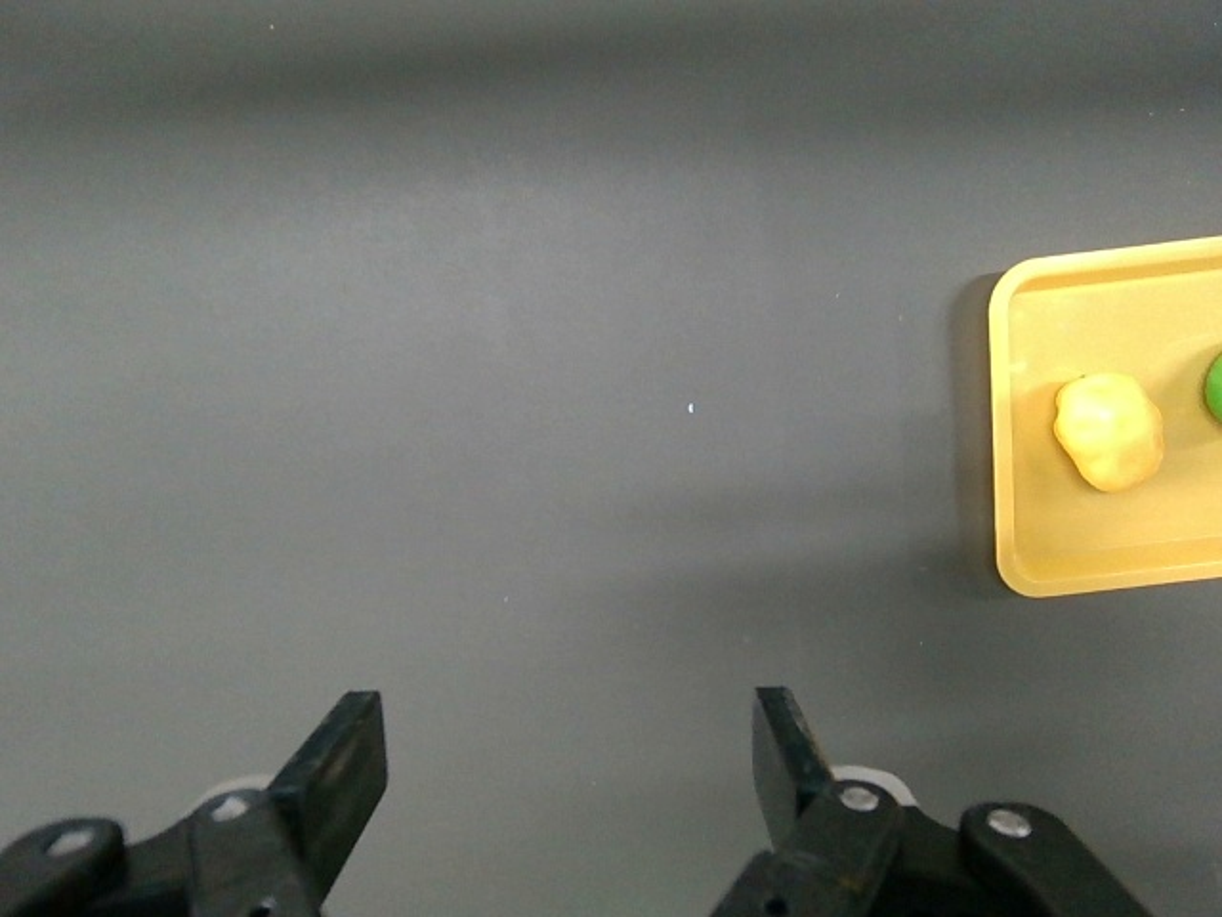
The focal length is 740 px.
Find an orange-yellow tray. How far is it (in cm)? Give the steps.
Location: (1127, 310)
Endpoints: (1104, 250), (1113, 588)
Span in the image = sqrt((1113 - 1104)^2 + (588 - 250)^2) = 338 px
Real span ≈ 26.5 cm
Distance = focal length * real span / span in the image = 740 * 26.5 / 338 = 58.0 cm
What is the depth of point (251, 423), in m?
0.59
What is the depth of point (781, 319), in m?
0.58
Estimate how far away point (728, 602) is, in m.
0.61
